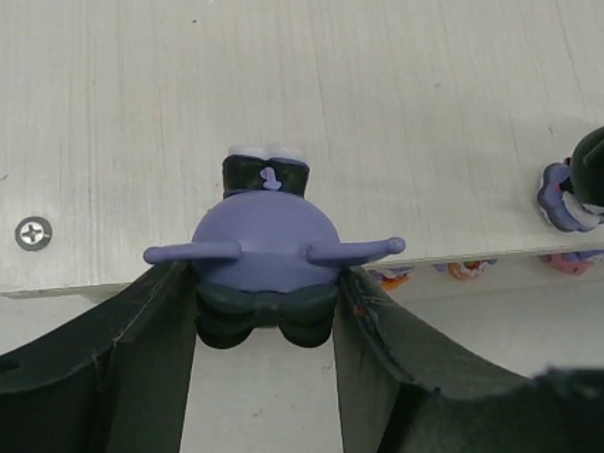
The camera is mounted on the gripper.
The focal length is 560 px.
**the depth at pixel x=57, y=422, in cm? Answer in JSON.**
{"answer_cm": 5.6}

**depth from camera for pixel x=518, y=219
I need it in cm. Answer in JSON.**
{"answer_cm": 22.0}

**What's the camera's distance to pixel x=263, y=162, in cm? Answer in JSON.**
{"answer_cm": 14.7}

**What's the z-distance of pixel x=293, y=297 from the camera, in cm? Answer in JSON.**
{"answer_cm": 12.4}

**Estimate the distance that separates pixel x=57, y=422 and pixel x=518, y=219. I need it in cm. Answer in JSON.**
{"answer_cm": 19.8}

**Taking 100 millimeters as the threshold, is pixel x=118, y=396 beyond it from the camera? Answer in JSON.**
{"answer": false}

